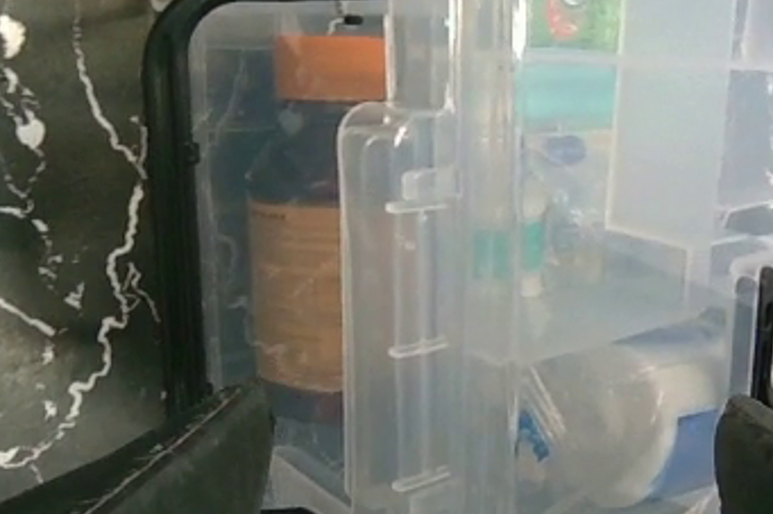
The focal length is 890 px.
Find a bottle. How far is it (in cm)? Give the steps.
Pixel: (329, 73)
Edges: (279, 415), (329, 34)
Apparent size = sqrt((329 - 279)**2 + (415 - 34)**2) = 384 px
True size ~ 9.8 cm
Distance from the camera = focal length * true size / apparent size = 890 * 9.8 / 384 = 22.7 cm
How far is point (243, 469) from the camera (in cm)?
13.4
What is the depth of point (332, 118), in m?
0.218
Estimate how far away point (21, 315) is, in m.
0.214
